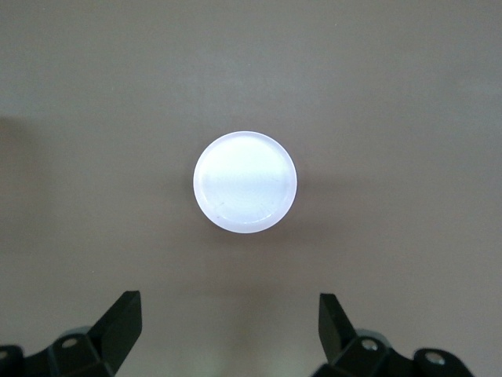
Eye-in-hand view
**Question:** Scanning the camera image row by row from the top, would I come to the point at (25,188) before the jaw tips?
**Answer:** yes

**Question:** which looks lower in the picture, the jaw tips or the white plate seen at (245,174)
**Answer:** the jaw tips

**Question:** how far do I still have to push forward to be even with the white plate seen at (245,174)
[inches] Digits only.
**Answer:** 15.3

